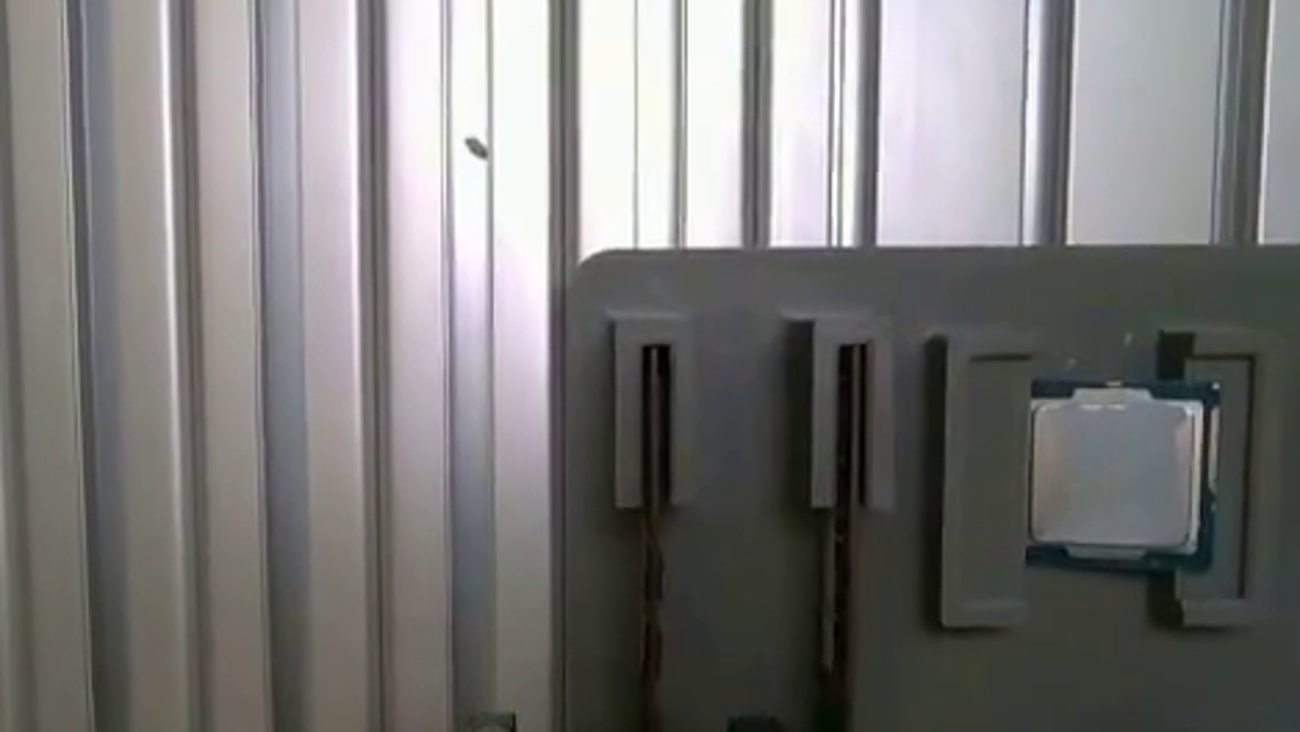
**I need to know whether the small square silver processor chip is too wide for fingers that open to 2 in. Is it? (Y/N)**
N

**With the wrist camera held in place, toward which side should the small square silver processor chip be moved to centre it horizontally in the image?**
left

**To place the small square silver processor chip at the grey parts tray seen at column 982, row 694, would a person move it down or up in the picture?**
down

